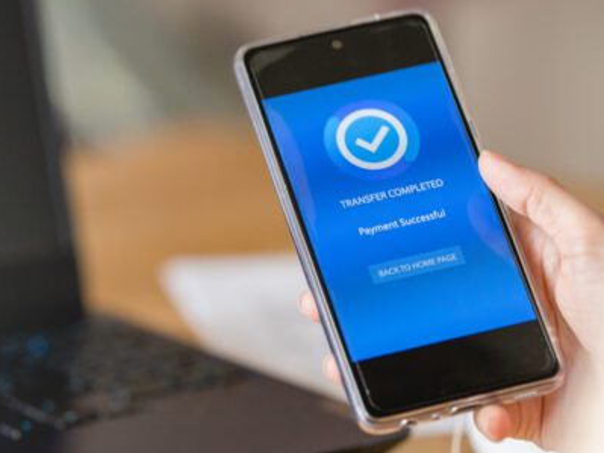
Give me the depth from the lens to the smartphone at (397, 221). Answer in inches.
approximately 33.6 in
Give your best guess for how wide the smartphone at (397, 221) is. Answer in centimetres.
approximately 8.0 cm
